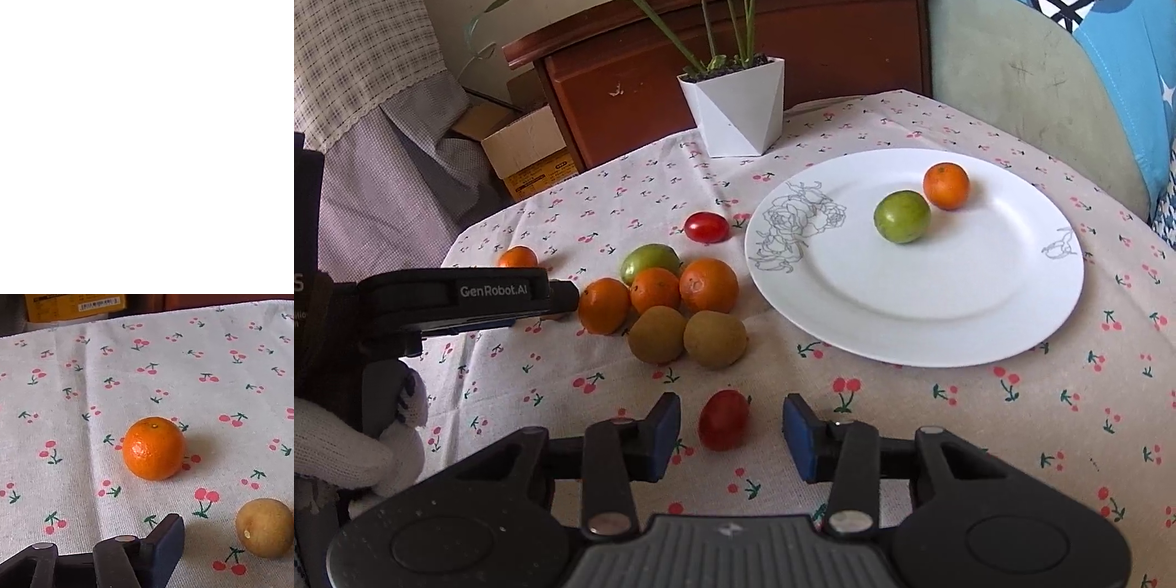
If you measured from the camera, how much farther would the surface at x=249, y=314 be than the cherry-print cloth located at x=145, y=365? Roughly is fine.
54 millimeters.
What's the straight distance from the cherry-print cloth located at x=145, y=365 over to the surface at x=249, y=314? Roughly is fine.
125 millimeters.
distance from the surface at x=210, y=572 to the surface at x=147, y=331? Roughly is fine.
212 millimeters.
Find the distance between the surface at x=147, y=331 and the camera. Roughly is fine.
307 millimeters.
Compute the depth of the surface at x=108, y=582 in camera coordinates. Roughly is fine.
82 millimeters.
